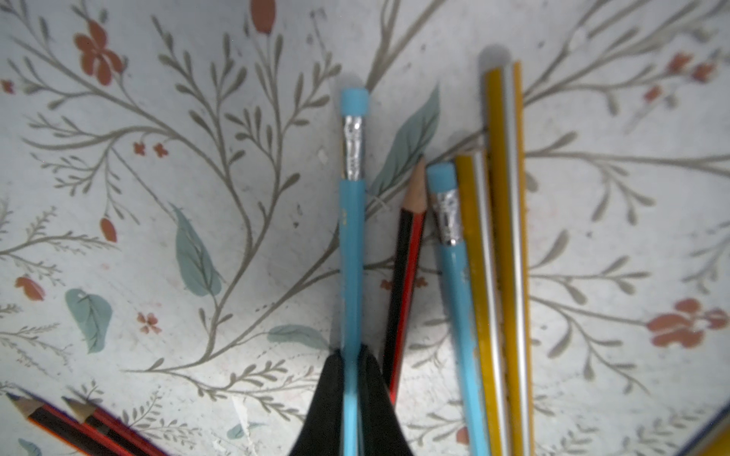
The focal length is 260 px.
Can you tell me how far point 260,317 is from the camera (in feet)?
0.309

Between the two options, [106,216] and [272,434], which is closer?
[106,216]

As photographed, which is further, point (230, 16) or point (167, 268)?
point (167, 268)

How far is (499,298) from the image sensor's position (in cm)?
7.9

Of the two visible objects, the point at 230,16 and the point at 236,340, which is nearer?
the point at 230,16

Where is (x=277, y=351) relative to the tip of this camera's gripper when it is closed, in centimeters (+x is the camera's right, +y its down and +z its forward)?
(-3.0, -0.4, 0.4)

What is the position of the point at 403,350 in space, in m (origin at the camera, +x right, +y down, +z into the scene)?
(0.017, 0.041, 0.089)

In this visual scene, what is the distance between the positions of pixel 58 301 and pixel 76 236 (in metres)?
0.035

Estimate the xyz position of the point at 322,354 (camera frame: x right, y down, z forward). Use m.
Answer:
(-0.012, 0.047, 0.097)

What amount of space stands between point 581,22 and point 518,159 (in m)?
0.028

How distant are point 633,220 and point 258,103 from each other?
104mm

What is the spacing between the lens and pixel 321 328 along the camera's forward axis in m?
0.093

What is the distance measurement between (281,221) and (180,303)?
5.4 cm

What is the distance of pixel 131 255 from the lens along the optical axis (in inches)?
3.57

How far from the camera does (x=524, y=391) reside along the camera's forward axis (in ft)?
0.283

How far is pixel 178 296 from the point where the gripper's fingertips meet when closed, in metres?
0.071

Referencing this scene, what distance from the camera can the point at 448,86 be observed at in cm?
6.2

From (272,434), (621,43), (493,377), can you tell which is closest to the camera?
(621,43)

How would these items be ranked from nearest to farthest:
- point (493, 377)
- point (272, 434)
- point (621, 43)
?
point (621, 43) → point (493, 377) → point (272, 434)

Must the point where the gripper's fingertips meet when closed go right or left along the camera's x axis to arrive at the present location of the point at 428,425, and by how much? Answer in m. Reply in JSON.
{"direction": "right", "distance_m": 0.030}

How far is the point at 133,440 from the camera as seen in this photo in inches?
5.07

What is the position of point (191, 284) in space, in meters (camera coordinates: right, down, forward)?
(-0.059, 0.020, 0.092)

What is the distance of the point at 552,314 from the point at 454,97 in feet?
0.229

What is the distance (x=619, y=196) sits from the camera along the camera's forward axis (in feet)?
0.217

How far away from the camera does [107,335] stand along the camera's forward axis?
10.7 cm

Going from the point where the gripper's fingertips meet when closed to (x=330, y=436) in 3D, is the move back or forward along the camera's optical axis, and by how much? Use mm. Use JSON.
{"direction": "back", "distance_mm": 35}

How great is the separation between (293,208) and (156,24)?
54mm
